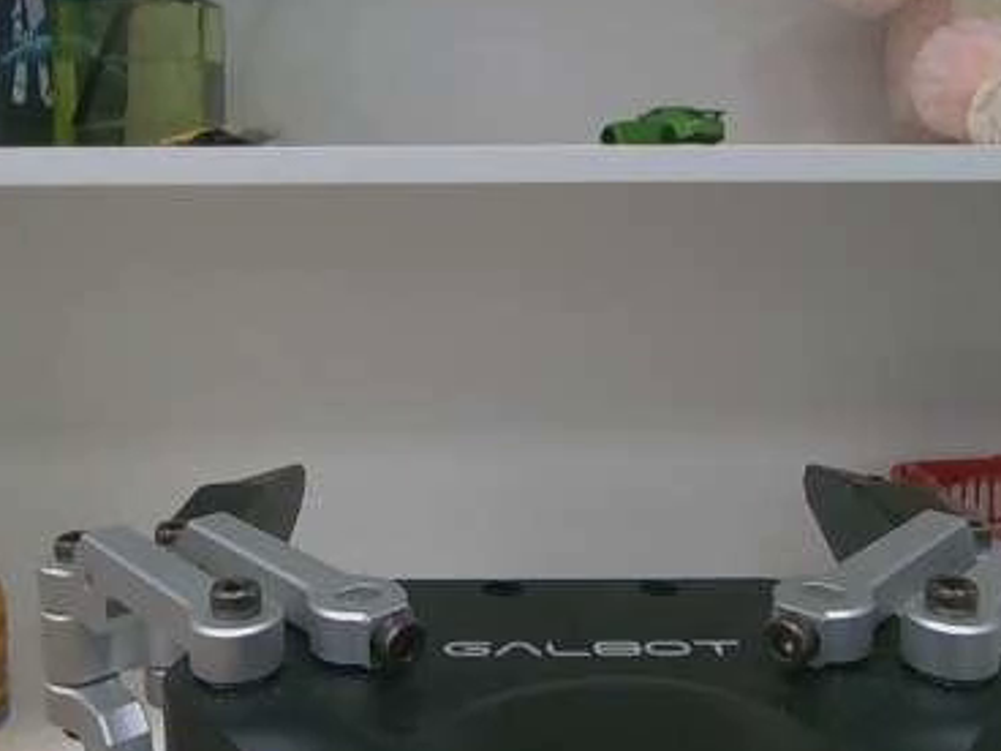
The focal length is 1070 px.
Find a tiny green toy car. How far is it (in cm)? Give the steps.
Position in the image: (665, 123)
Edge pixels: (610, 125), (722, 125)
Size in pixels = 722 - 610 = 112 px
Physical size ≈ 6.9 cm
Depth = focal length * physical size / size in pixels = 1070 * 6.9 / 112 = 65.9 cm
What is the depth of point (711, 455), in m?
0.795
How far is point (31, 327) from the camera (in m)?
0.755
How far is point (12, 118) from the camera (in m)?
0.573
